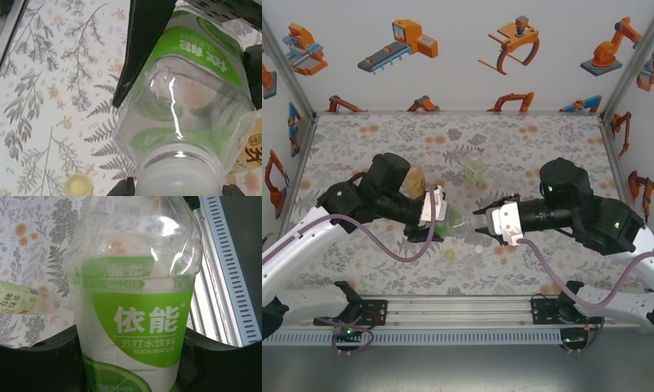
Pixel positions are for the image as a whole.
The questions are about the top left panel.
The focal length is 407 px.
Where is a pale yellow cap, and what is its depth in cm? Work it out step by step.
Position in the image: (76, 188)
Edge pixels: (65, 187), (93, 187)
Size in the image = 93 - 65 = 28 px
True size ~ 3.2 cm
Distance = focal length * true size / size in the image = 407 * 3.2 / 28 = 46.5 cm
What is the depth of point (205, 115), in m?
0.180
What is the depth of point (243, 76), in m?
0.207
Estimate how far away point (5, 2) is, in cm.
47.7
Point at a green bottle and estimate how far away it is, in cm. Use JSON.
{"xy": [189, 92], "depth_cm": 18.1}
